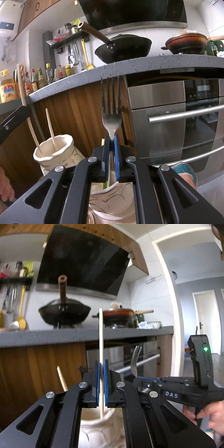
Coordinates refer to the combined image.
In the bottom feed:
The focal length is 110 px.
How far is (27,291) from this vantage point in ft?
2.082

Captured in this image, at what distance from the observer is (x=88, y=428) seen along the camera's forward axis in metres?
0.101

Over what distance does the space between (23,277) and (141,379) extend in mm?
985

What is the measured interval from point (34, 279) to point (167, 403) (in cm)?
109.7

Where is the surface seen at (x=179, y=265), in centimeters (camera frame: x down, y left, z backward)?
(-219.6, -217.6, -225.2)

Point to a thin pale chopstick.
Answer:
(101, 334)

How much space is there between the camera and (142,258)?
1141 millimetres

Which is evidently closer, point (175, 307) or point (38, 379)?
point (38, 379)

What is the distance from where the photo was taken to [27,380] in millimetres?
242

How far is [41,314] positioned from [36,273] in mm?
519

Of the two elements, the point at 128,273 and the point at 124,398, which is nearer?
the point at 124,398

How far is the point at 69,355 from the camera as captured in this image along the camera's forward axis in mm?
352

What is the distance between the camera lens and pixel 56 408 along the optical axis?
0.184 ft

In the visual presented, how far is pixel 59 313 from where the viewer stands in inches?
20.31

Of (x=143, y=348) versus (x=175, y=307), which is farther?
(x=175, y=307)

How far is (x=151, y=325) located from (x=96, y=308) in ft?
1.971

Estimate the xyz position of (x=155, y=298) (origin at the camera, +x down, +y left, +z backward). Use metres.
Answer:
(-0.469, -0.557, -1.194)

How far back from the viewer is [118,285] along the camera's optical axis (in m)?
1.140
